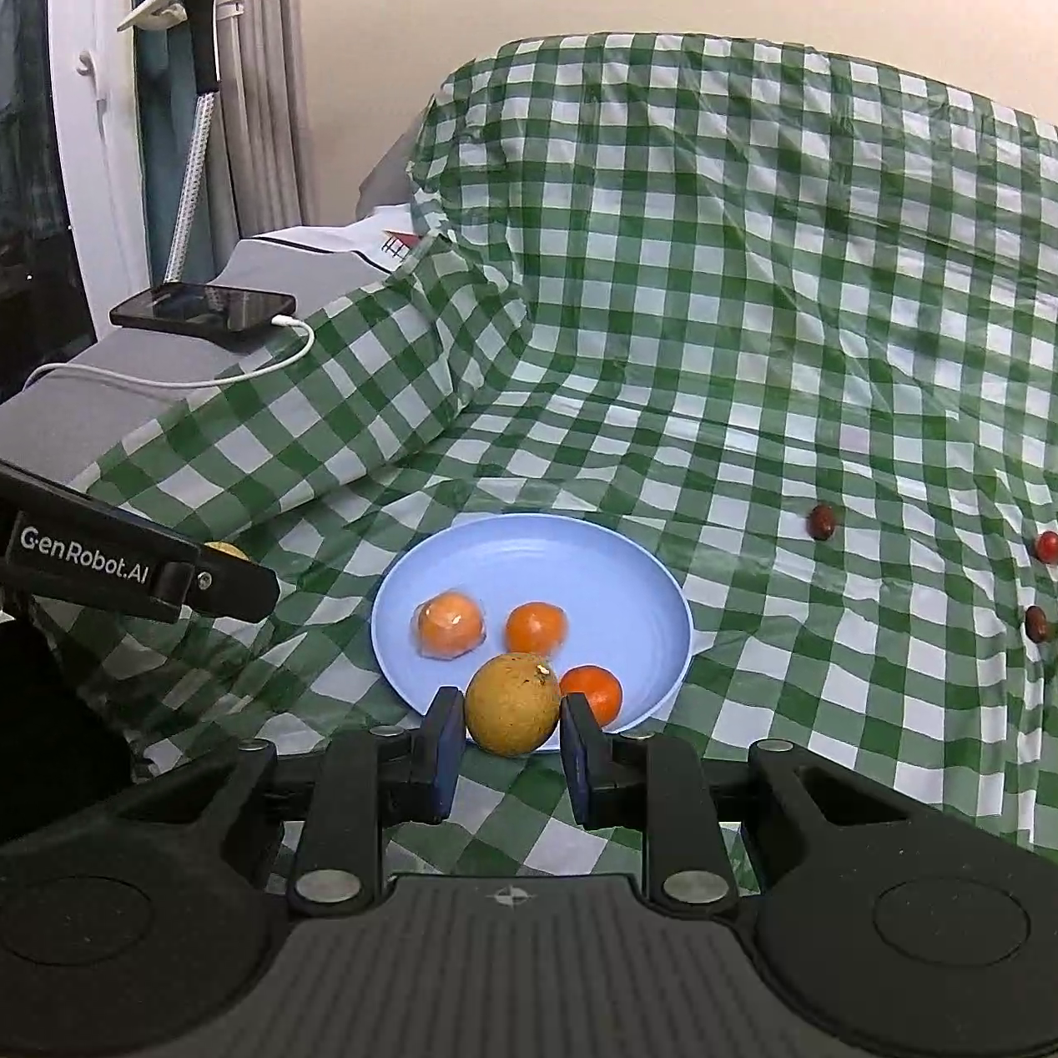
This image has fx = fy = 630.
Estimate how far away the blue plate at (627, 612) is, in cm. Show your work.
Actual span ≈ 20.2 cm
Edge pixels: (373, 604), (692, 632)
Span in pixels = sqrt((692 - 373)^2 + (632 - 604)^2) = 320 px
Depth = focal length * actual span / span in pixels = 630 * 20.2 / 320 = 39.8 cm
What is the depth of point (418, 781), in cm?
9.1
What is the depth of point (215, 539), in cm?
35.2
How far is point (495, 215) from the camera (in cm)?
68.7
